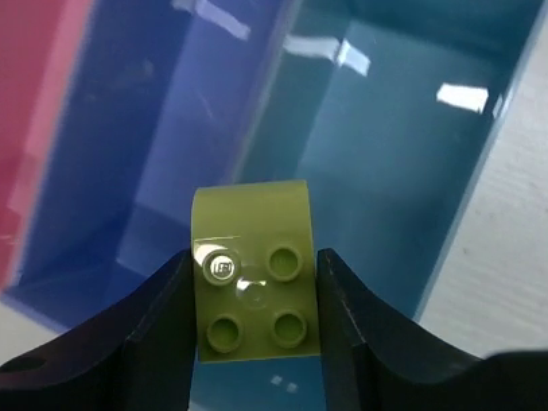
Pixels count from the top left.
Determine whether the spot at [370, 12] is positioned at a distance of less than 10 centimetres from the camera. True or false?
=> False
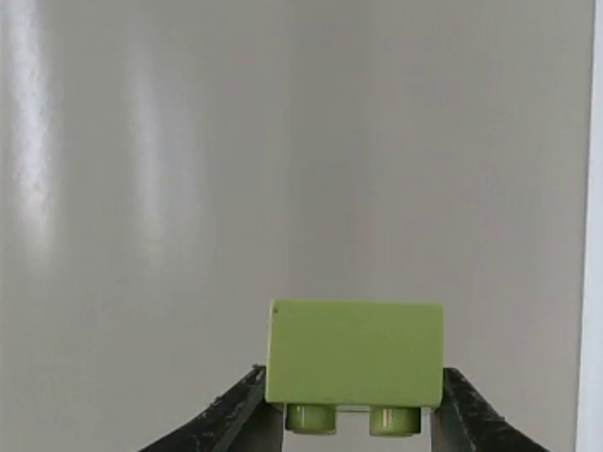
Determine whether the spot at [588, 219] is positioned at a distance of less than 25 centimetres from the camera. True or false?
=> False
